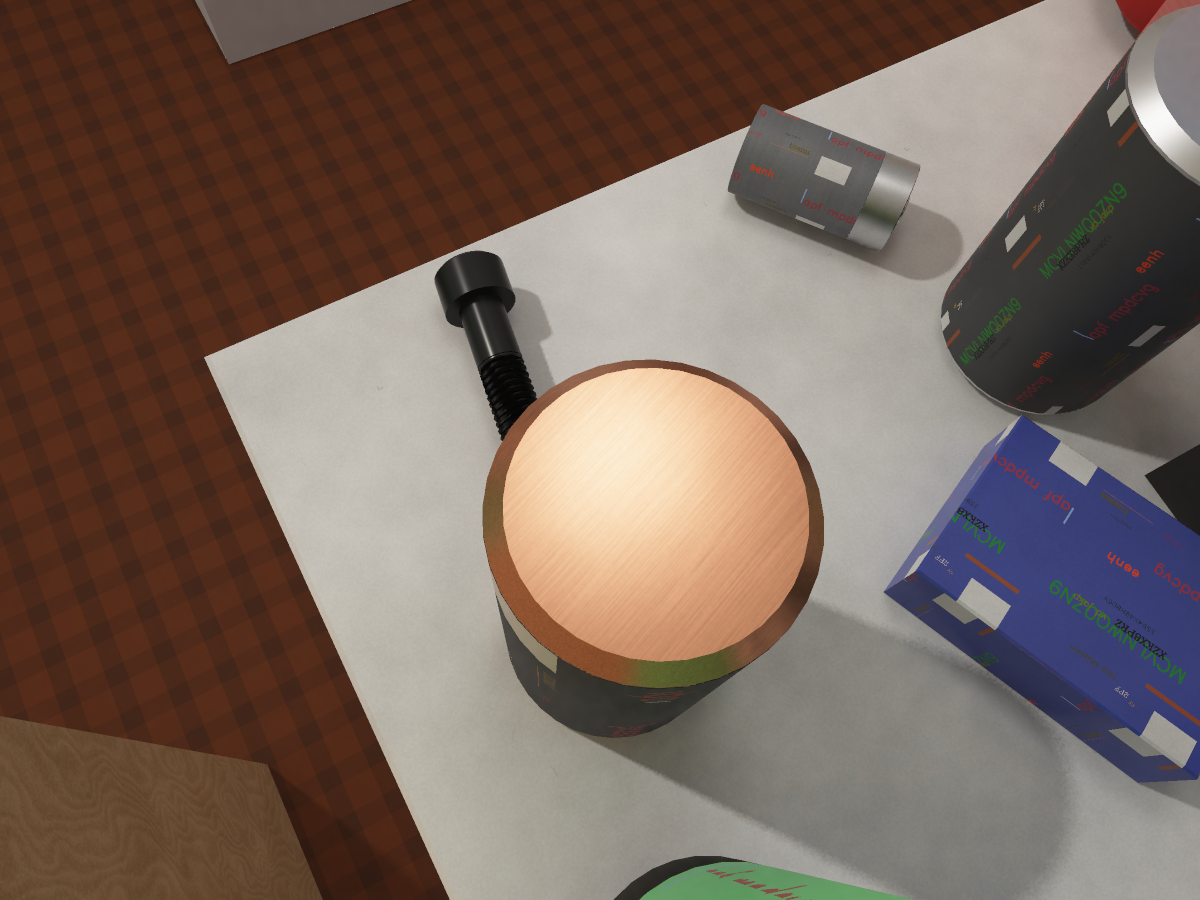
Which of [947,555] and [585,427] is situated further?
[947,555]

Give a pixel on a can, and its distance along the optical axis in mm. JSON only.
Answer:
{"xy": [646, 541], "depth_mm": 167}

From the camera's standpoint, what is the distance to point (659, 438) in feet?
0.575

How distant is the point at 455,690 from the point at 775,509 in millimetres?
142

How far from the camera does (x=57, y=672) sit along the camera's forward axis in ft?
3.383

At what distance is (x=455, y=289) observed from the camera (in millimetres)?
300

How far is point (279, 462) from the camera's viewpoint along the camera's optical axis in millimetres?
297

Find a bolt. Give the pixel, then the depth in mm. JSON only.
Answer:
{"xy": [488, 330], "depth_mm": 297}

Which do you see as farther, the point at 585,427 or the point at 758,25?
the point at 758,25

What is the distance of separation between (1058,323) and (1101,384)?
0.038 m

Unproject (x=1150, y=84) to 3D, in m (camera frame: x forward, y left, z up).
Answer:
(0.218, -0.133, 0.088)

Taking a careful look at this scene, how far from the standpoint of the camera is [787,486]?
173mm

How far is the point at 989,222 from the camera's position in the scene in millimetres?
350

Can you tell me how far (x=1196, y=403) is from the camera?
12.81 inches

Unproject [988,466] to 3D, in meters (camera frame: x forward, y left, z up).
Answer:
(0.280, -0.121, -0.005)

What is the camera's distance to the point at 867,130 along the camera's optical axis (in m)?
0.364

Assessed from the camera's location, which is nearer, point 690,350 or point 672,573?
point 672,573

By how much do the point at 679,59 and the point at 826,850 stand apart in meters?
1.378

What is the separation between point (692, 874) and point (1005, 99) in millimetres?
328
